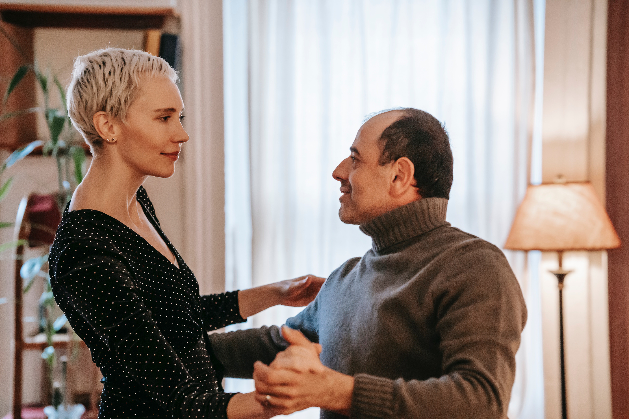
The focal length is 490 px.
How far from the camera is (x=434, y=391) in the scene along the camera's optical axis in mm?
816

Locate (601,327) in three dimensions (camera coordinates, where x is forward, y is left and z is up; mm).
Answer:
(2568, -1515, -624)

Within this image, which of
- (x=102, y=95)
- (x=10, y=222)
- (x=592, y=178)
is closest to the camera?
(x=102, y=95)

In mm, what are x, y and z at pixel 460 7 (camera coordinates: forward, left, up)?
(2609, -780, 1080)

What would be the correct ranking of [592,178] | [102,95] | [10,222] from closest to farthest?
[102,95]
[10,222]
[592,178]

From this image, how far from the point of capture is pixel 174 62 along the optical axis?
233cm

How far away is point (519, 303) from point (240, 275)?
1.86 meters

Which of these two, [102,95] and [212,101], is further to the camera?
[212,101]

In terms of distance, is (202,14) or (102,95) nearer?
(102,95)

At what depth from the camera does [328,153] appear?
2.57 metres

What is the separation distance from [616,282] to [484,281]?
2114 mm

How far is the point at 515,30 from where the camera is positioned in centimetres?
259

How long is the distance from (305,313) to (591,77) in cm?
217

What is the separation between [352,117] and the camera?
259cm

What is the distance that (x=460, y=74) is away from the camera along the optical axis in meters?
2.62

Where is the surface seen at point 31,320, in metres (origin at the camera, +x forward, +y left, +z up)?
(2.46, 1.43, -0.56)

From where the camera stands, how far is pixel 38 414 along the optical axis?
2.29 metres

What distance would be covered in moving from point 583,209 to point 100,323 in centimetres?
205

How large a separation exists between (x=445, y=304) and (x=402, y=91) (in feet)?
6.22

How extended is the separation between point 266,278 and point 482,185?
1.27m

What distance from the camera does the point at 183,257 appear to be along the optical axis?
249cm

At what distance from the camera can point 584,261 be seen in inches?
101

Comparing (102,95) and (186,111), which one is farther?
(186,111)
